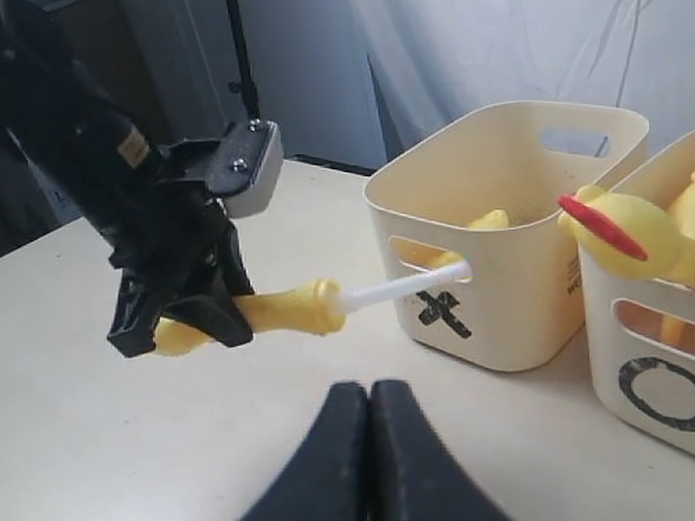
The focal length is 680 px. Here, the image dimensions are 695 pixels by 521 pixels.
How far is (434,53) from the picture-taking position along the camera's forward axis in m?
1.01

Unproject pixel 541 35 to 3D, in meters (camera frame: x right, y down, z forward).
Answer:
(0.241, -0.281, 0.844)

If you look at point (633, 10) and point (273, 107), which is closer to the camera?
point (633, 10)

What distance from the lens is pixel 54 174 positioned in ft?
1.13

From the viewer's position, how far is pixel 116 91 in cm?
199.1

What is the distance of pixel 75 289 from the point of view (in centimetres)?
83.9

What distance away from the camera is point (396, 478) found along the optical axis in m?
0.08

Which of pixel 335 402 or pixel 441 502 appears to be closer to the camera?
pixel 441 502

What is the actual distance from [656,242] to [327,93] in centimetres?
127.6

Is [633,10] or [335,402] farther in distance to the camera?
[633,10]

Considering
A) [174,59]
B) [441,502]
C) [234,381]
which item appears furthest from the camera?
[174,59]

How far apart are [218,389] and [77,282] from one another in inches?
12.95

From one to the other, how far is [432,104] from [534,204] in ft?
1.54

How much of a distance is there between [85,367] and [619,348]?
1.646 feet

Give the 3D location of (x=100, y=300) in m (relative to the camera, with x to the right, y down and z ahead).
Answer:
(-0.283, 0.046, 0.801)

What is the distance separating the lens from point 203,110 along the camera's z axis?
1982mm

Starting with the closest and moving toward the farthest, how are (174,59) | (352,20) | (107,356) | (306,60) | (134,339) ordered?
(134,339) < (107,356) < (352,20) < (306,60) < (174,59)

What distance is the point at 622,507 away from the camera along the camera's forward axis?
0.44 meters

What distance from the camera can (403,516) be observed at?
76 millimetres

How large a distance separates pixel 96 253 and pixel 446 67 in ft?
1.82

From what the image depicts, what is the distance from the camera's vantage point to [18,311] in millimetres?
819

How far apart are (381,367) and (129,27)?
5.667ft

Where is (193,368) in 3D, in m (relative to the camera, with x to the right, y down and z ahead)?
(-0.145, 0.102, 0.655)
